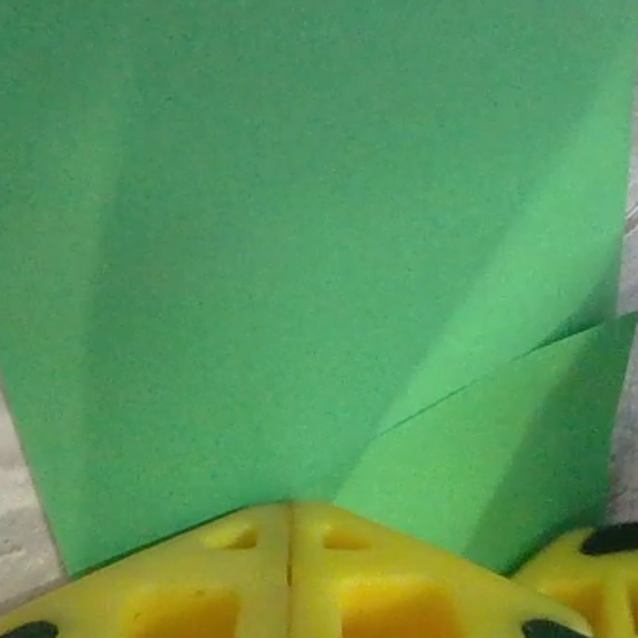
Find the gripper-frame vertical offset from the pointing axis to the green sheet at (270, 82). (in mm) 56 up
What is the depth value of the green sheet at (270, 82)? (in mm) 76
